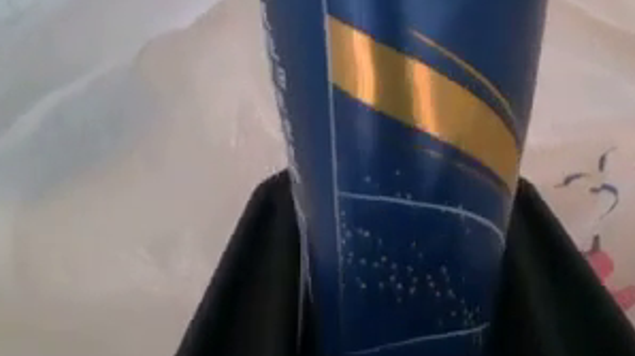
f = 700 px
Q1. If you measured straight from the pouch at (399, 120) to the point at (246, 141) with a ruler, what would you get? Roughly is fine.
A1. Roughly 5 inches

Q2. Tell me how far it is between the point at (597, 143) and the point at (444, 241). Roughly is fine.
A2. Roughly 6 inches

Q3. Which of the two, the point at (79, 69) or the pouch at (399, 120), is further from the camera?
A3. The point at (79, 69)

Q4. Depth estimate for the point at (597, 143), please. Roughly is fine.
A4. Roughly 8 inches

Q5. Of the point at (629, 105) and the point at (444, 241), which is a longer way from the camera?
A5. The point at (629, 105)

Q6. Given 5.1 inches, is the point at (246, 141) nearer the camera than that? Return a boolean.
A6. False

